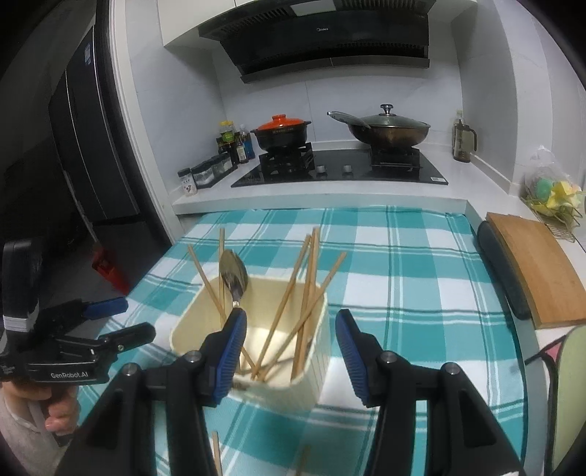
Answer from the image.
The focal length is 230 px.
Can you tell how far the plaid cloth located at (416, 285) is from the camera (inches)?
14.1 inches or so.
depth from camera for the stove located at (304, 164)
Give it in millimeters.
It's 814 millimeters away.
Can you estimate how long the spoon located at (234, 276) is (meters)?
I'd put the spoon located at (234, 276) at 0.059 meters.
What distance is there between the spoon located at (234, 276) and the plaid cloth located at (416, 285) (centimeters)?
Looks like 31.0 centimeters.
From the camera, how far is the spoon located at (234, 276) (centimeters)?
Estimated at 26.2 centimeters.
